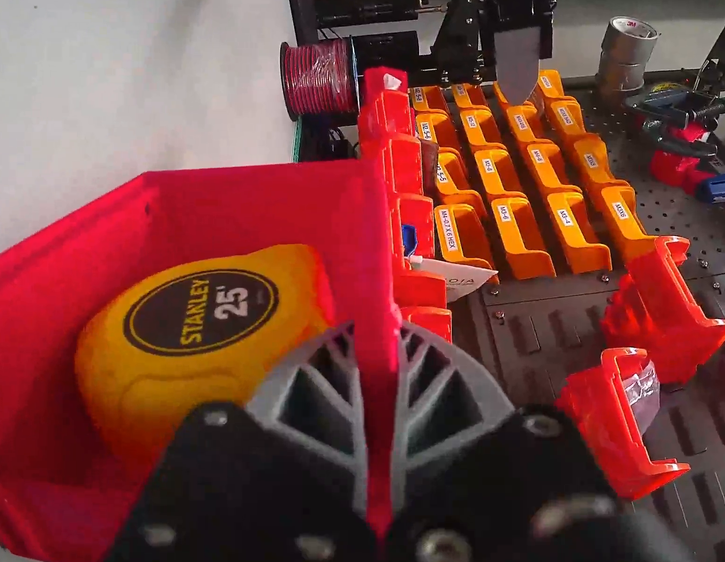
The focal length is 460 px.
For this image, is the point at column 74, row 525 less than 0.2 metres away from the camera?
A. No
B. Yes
B. Yes
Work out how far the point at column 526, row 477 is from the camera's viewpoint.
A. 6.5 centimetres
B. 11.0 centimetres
A. 6.5 centimetres
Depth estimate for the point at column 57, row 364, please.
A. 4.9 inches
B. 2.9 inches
A. 4.9 inches
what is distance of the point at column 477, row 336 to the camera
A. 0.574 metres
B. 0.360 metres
A. 0.574 metres
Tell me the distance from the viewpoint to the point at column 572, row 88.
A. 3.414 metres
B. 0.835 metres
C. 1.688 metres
B. 0.835 metres
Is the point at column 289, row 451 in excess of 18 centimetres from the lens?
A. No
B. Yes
A. No
